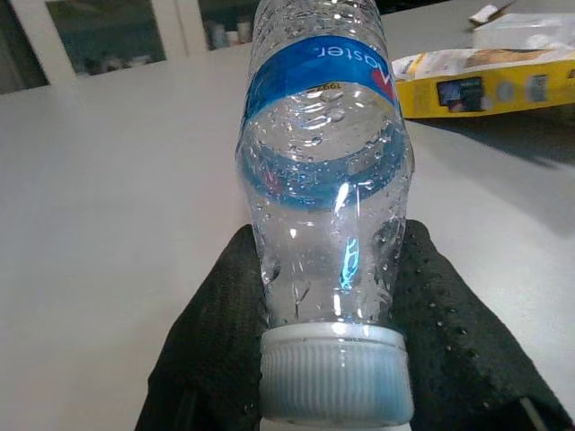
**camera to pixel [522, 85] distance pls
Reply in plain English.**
The camera is separated from pixel [522, 85] by 239 mm.

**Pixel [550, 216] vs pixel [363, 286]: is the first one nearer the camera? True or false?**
false

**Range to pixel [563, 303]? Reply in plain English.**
Relative to the camera, pixel [563, 303] sits at a depth of 160 mm.

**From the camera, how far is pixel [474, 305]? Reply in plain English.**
The z-distance from the camera to pixel [474, 305] is 63 mm.

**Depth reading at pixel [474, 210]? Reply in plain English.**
Pixel [474, 210] has a depth from the camera of 218 mm.

